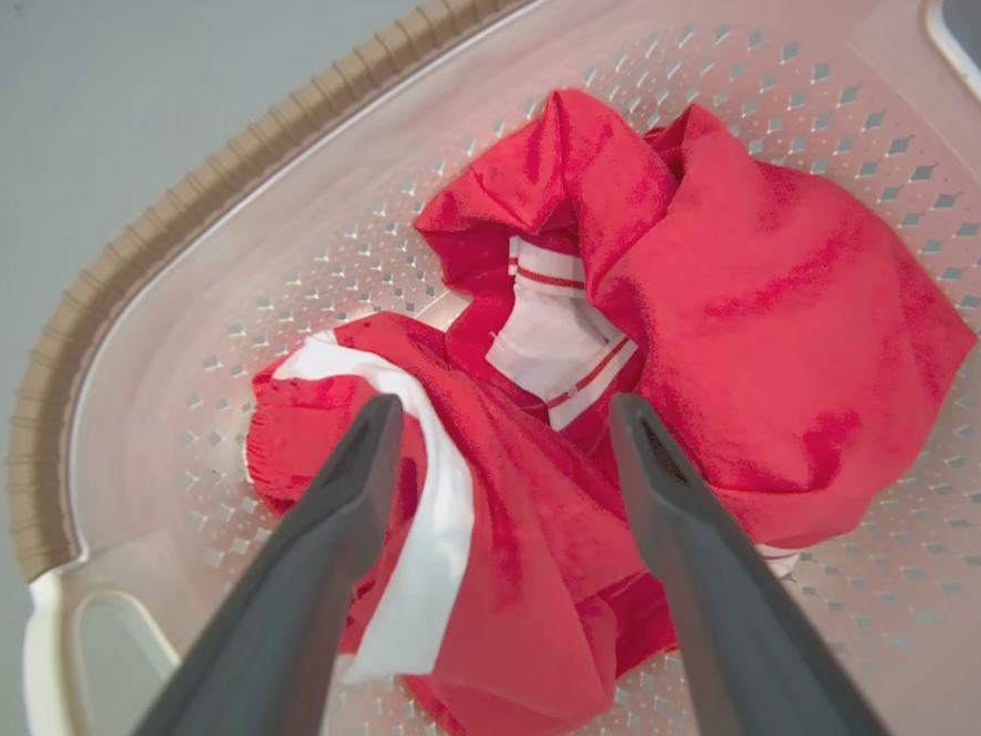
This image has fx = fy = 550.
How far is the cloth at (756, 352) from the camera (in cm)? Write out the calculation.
Actual size ≈ 17.5 cm
Edges: (480, 157), (910, 462)
Size in the image = √((910 − 480)² + (462 − 157)²) = 527 px
Distance from the camera = focal length × actual size / size in the image = 550 × 17.5 / 527 = 18.3 cm
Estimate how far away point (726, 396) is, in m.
0.157
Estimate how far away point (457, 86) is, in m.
0.162
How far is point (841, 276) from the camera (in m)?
0.174
